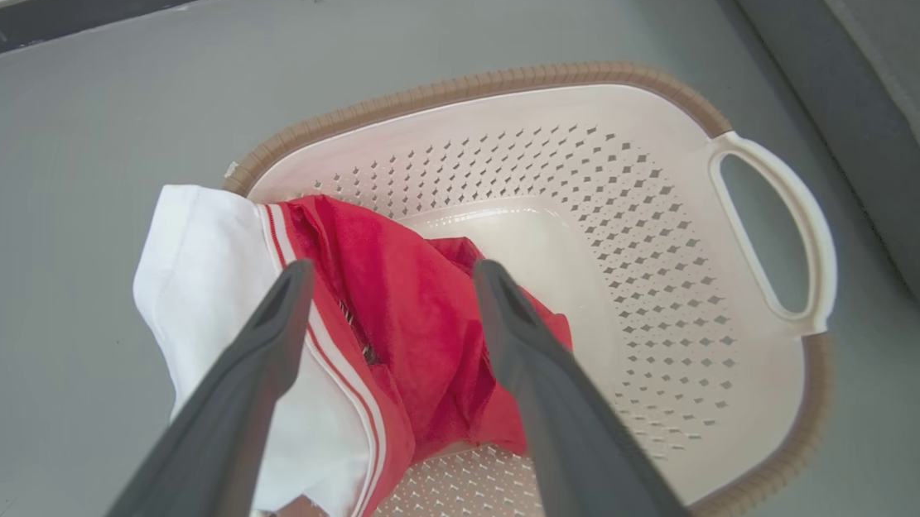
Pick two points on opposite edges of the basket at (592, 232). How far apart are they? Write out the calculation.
Real span ≈ 26.0 cm
Edge pixels: (395, 94), (827, 398)
Apparent span = sqrt((827 - 395)^2 + (398 - 94)^2) = 528 px
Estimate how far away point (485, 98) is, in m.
0.219
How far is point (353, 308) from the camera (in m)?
0.260
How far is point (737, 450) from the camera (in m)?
0.195
